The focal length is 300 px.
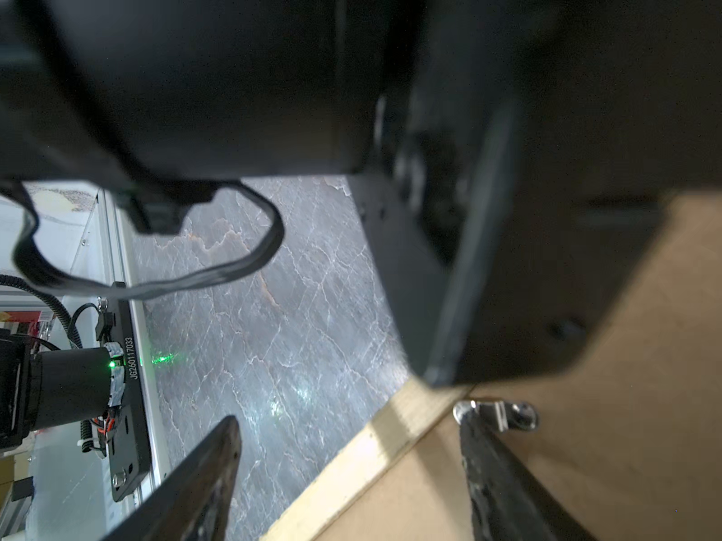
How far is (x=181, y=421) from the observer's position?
0.24 m

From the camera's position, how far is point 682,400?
0.273ft

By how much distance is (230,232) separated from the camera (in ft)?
0.73

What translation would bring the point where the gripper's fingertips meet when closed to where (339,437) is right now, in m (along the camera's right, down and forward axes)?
(-0.006, 0.027, 0.052)

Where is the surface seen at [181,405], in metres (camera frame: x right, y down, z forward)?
(-0.146, 0.103, 0.247)

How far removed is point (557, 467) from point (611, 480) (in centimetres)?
1.3

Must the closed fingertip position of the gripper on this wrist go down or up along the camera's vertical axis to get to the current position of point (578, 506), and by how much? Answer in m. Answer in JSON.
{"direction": "down", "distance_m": 0.018}

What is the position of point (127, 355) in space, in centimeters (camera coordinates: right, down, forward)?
(-23.4, 8.0, 30.1)

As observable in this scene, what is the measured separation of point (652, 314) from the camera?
0.09 m

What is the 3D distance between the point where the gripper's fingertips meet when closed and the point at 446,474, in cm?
4.5

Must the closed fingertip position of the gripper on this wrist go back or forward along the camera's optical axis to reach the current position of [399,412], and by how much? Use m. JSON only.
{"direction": "forward", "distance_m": 0.026}

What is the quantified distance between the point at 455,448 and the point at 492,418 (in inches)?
0.75

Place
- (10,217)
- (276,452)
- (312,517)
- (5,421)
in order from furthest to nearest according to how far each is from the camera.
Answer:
(10,217) → (5,421) → (276,452) → (312,517)

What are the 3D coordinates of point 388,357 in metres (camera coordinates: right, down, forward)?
(0.012, 0.035, 0.135)

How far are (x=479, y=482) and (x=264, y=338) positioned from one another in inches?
5.50

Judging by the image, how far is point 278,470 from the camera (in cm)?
17.1

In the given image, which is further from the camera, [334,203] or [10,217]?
[10,217]

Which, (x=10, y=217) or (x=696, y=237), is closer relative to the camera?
(x=696, y=237)

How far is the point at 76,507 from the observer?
37.9 centimetres

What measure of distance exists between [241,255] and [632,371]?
0.674 ft

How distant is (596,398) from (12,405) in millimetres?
364

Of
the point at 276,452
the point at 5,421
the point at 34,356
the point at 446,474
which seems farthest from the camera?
the point at 34,356

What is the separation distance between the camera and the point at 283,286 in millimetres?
182

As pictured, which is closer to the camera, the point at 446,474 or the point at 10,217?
the point at 446,474

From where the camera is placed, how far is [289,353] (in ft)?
0.57

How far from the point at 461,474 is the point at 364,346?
0.189ft

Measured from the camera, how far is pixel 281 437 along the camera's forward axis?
0.564 feet
